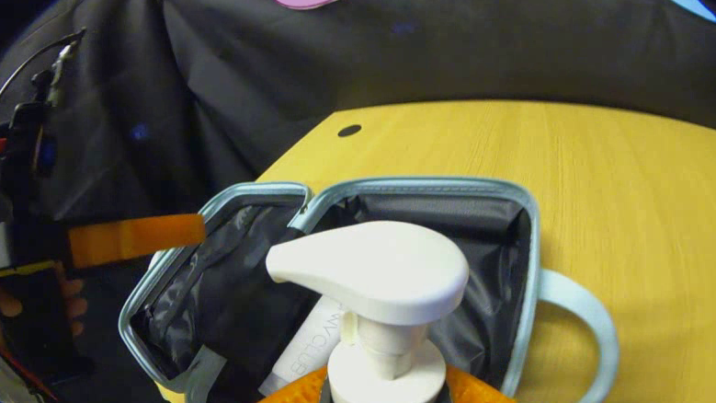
<question>How far off is the suitcase at (528, 287) from whoever took this picture? (Unit: inches) Leave out the unit.</question>
<answer>6.4</answer>
<question>Checking: how far is the white pump bottle at (381, 287) from my camera right now? (Unit: inches) Leave out the unit.</question>
<answer>2.7</answer>
<question>Give the range difference of pixel (410, 104) relative to pixel (339, 376). (Unit: inches) Leave out the unit.</question>
<answer>21.6</answer>
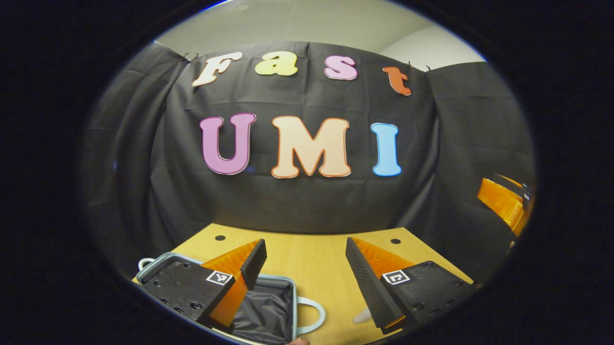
<question>How far off is the wooden desk at (312, 258) from whoever took this picture? (Unit: inches) Leave out the unit.</question>
<answer>19.4</answer>
<question>Checking: how far is pixel (210, 126) from my camera right now? (Unit: inches) Leave out the unit.</question>
<answer>23.0</answer>
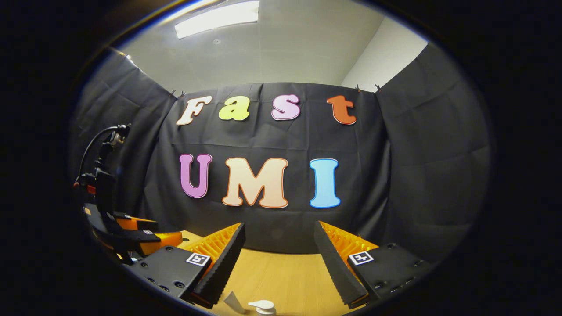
<question>How far off is pixel (284, 195) from whoever took this picture? (Unit: inches) Leave out the unit.</question>
<answer>30.2</answer>
<question>Checking: how far is pixel (192, 132) from my camera right now? (Unit: inches) Leave out the unit.</question>
<answer>35.3</answer>
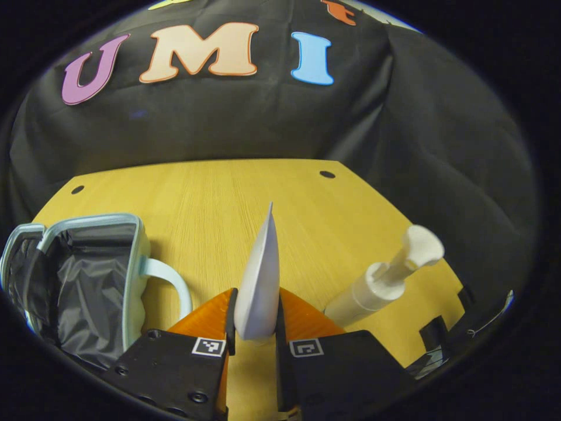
<question>How far off is the white pump bottle at (382, 283) from whoever took this picture? (Unit: inches) Leave out the unit.</question>
<answer>4.9</answer>
<question>Checking: how far is pixel (408, 195) from my camera right now? (Unit: inches) Leave out the unit.</question>
<answer>28.4</answer>
